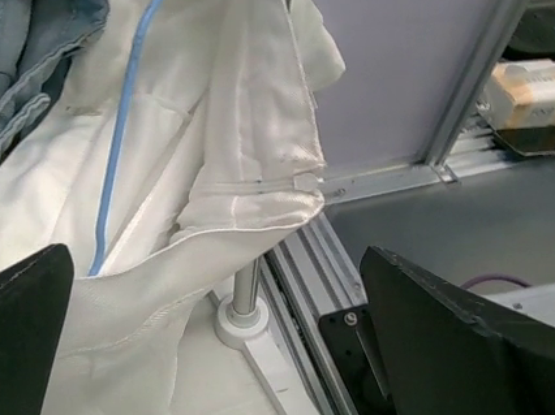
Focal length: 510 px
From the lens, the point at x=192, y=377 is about 52 cm away.
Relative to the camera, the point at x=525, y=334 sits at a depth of 9 cm.
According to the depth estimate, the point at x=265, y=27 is 23 cm from the camera.
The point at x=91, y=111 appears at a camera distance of 28 cm.
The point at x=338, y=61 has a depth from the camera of 56 cm.
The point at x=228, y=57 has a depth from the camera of 27 cm.
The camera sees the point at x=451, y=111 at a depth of 73 cm.
